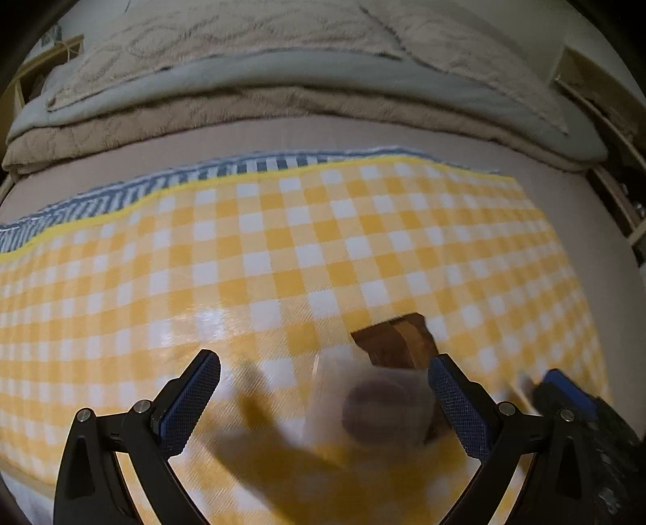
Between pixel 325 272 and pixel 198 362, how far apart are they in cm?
12.1

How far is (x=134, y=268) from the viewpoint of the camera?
0.17 meters

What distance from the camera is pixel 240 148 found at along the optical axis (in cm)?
29.2

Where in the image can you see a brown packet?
(398, 341)

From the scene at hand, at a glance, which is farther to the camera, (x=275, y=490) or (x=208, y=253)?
(x=208, y=253)

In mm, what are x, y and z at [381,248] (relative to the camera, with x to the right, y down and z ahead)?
(50, -28, 208)

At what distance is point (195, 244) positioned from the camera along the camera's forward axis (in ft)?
0.63

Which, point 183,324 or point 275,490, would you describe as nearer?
point 275,490

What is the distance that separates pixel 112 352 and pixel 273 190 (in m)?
0.20

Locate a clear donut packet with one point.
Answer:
[374, 404]

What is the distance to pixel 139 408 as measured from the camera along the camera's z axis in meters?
0.06

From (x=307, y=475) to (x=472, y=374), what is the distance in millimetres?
143

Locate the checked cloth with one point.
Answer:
[283,250]

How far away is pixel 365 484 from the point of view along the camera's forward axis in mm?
124

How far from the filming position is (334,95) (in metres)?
0.34

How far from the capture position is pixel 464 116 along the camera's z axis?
378mm

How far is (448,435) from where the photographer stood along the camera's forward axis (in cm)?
14.1

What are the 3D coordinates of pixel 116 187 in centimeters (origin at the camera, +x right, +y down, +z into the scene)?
(-26.3, -12.0, 22.4)

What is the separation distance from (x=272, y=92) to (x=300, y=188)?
244 mm

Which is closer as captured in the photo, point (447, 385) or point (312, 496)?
point (447, 385)
